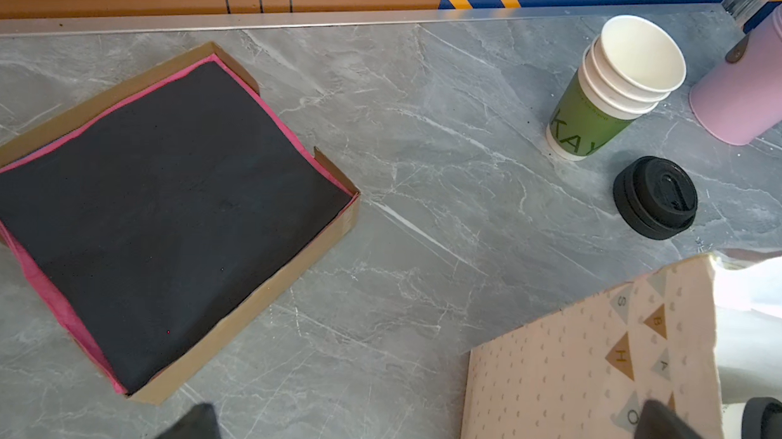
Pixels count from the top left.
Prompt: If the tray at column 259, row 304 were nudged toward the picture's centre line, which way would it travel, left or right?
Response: right

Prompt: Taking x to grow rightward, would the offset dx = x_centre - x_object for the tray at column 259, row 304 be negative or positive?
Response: positive

